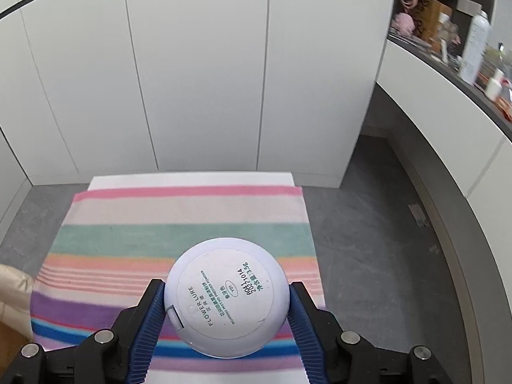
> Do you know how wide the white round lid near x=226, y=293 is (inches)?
2.2 inches
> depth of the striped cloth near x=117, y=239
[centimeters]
53.6 centimeters
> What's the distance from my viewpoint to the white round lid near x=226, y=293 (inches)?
4.3 inches
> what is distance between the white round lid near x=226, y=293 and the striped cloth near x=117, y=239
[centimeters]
48.7 centimeters
